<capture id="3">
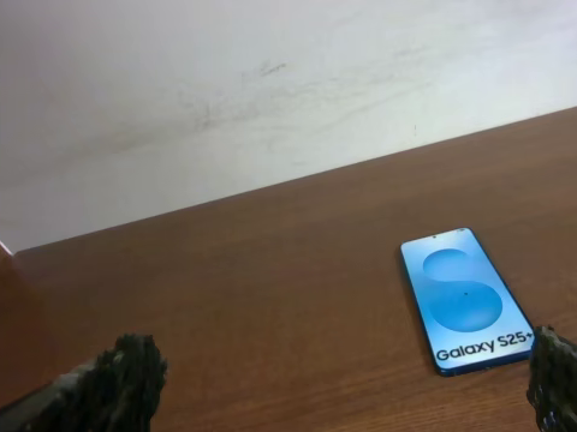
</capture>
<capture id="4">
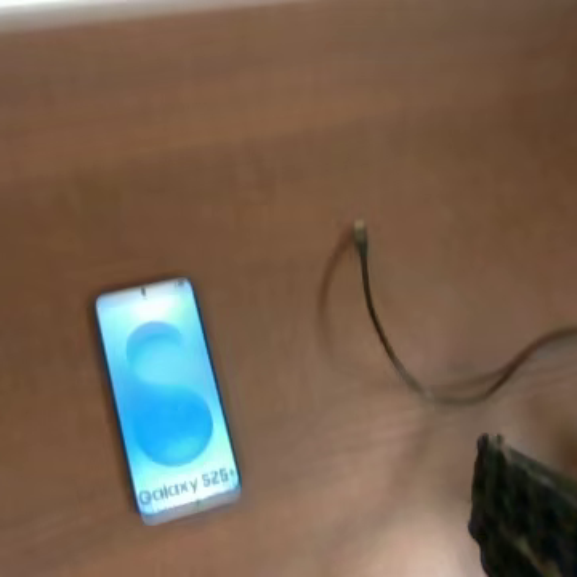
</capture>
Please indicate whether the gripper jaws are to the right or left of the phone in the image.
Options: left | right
right
